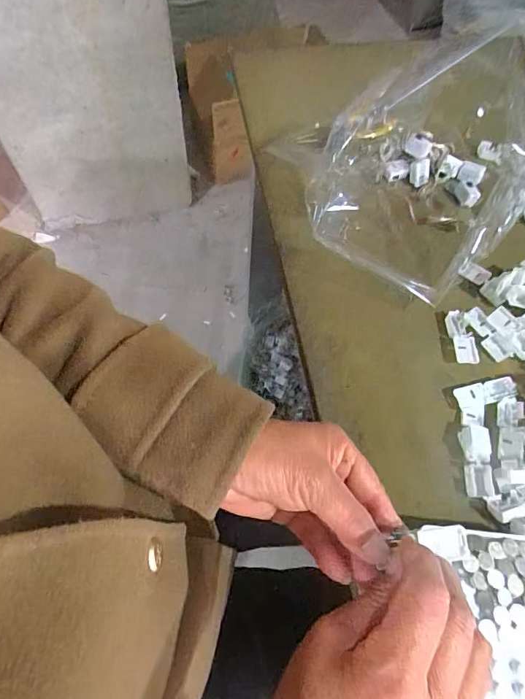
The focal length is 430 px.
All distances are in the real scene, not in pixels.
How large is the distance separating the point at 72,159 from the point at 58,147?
1.62 inches

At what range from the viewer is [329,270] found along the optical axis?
0.44 meters

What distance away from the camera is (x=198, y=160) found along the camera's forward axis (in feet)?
4.33

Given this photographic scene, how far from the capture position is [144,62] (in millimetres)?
883

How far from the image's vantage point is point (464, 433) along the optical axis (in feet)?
1.22

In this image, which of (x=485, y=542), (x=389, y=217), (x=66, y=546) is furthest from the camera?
(x=389, y=217)

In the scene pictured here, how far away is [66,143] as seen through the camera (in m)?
1.02

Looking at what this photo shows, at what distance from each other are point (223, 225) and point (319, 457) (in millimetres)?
1154

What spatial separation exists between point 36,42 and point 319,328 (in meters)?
0.83

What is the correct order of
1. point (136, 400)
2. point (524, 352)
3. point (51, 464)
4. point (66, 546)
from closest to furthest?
point (66, 546) < point (51, 464) < point (136, 400) < point (524, 352)

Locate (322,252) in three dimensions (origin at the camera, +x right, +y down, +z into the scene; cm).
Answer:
(6.2, -10.1, 44.6)

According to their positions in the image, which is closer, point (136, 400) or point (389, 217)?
point (136, 400)

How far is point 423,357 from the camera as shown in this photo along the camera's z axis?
40.3 cm

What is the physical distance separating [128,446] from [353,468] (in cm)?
13.9

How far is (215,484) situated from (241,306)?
0.98 metres

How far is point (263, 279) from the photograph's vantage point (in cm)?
94.9

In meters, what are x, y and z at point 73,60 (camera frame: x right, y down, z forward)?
(-0.374, -0.573, 0.845)

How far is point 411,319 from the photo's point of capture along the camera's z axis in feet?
1.39

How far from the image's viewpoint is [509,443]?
37.1 cm

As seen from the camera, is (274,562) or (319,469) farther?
(274,562)

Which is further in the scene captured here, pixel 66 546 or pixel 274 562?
pixel 274 562

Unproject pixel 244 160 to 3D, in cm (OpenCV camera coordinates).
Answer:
(-5.2, -56.5, 127.9)

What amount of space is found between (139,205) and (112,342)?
1084 mm
